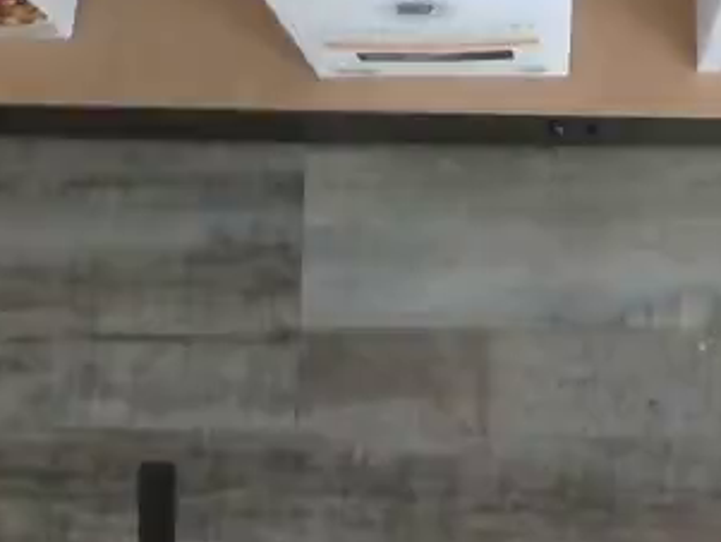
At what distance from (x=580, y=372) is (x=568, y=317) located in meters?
0.029

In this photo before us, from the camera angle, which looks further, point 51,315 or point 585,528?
point 51,315

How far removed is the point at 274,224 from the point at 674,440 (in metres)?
0.233

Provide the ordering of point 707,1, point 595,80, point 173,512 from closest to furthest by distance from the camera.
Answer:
point 707,1 → point 595,80 → point 173,512

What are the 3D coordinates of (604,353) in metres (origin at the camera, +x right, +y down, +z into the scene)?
(0.123, 0.042, 0.722)

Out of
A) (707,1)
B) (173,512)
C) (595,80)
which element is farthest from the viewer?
(173,512)

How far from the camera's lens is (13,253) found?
77.6cm

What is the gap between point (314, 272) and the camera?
0.750m

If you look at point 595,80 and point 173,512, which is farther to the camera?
point 173,512

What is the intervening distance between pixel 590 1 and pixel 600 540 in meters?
0.263

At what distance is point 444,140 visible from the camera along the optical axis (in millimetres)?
745

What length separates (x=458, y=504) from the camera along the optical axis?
0.723 meters

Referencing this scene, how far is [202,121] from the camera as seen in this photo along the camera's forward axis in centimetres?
72.5

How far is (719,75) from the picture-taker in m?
0.659

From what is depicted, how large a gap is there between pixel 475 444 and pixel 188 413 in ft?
0.489

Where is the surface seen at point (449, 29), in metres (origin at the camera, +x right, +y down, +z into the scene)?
(0.037, -0.100, 0.598)

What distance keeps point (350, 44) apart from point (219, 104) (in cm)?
9.6

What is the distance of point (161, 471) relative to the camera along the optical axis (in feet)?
2.453

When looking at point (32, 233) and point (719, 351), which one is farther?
point (32, 233)

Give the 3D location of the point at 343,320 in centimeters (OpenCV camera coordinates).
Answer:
(-0.9, 2.5, 74.4)

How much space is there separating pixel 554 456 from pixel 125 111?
274 millimetres

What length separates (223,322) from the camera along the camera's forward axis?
0.753 metres

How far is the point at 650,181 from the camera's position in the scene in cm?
73.1
